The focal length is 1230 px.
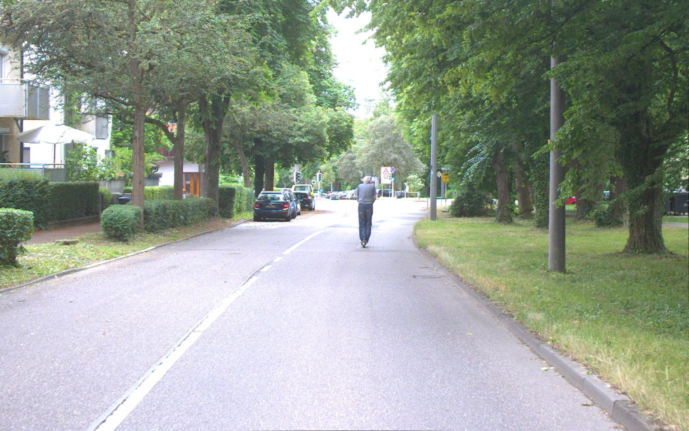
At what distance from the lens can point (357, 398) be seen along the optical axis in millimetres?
9011

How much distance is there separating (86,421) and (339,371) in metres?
2.83

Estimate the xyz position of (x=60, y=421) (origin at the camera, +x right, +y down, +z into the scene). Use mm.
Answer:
(-1835, 1360, 8018)

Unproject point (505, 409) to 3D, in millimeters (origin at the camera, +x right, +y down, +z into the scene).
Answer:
(1135, 1374, 8571)

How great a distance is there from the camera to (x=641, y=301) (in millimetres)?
15354

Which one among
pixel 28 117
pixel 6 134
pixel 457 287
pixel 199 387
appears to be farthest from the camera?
pixel 28 117

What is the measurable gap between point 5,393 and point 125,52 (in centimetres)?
2439

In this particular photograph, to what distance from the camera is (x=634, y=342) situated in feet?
36.0

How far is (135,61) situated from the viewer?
32477 millimetres

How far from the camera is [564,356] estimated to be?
34.6 feet

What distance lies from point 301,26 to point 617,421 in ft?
150

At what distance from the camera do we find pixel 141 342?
1202 cm

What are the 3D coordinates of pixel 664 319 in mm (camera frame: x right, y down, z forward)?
(3590, 1193, 13683)

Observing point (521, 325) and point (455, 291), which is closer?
point (521, 325)

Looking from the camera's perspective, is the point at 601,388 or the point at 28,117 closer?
the point at 601,388

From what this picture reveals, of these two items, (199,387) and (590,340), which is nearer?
(199,387)

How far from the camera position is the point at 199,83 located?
35520 millimetres

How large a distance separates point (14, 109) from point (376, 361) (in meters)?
34.6

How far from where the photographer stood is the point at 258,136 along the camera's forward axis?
3002 inches

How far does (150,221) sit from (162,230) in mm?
1471

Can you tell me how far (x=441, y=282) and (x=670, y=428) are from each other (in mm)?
12614

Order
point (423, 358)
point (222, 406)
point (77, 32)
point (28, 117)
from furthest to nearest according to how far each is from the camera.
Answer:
point (28, 117) > point (77, 32) > point (423, 358) > point (222, 406)

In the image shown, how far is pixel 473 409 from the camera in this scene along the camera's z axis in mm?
8659
